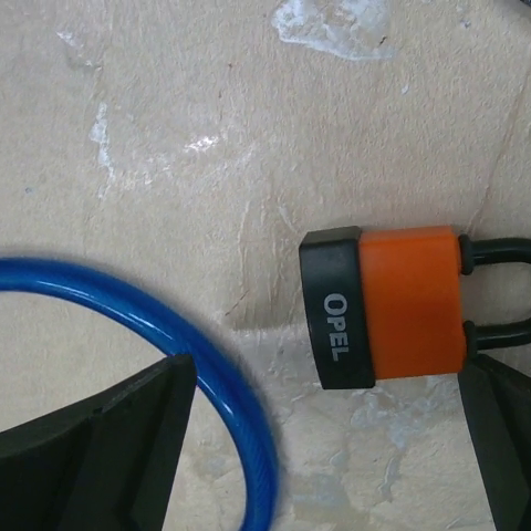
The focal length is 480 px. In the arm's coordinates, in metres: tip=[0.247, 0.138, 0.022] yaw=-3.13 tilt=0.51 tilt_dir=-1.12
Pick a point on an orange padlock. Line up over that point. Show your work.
Orange padlock: at (388, 331)
Going straight down, the gripper lands at: (327, 357)
Gap right in the picture ≈ 0.019 m
Gap up in the picture ≈ 0.016 m
Picture right, in the arm's axes = (cos(yaw), sin(yaw)) = (cos(-3.13), sin(-3.13)) = (-1.000, -0.012)
Picture up, in the arm's axes = (-sin(yaw), cos(yaw)) = (0.012, -1.000)
Move = gap right × picture right + gap up × picture up = 0.019 × (-1.000, -0.012) + 0.016 × (0.012, -1.000) = (-0.019, -0.016) m
New position = tip + move = (0.247, 0.138) + (-0.019, -0.016) = (0.228, 0.122) m
Distance to move = √((-0.019)² + (-0.016)²) = 0.025 m
Lined up already (within 0.02 m)? 0.025 ≥ 0.02, so no
